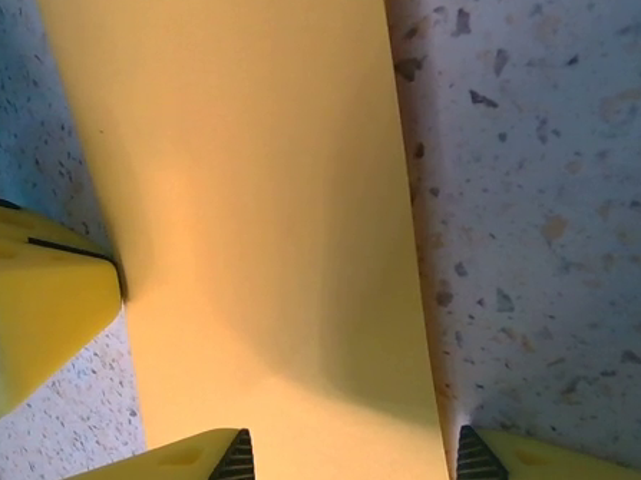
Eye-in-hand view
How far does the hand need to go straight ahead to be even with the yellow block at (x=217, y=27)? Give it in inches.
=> 1.4
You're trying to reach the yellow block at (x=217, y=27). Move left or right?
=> left
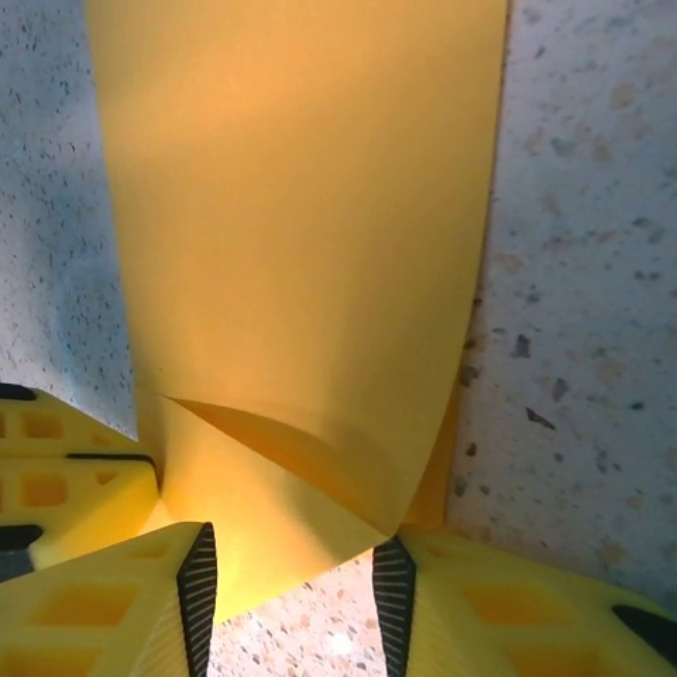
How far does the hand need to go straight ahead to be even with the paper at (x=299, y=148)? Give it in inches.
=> 1.2
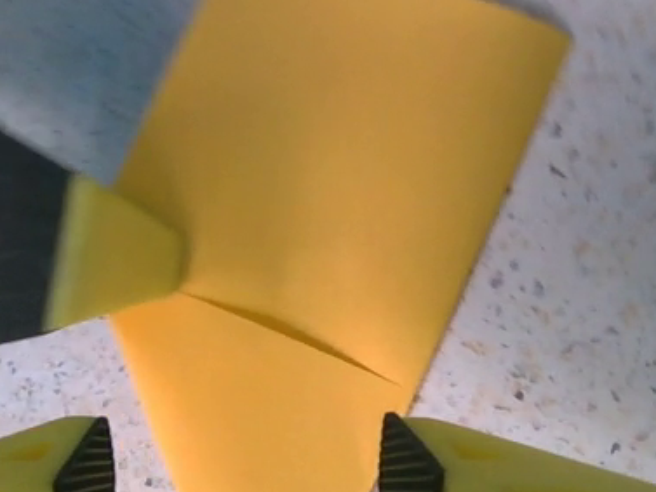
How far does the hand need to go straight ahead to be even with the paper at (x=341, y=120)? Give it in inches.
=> 4.0
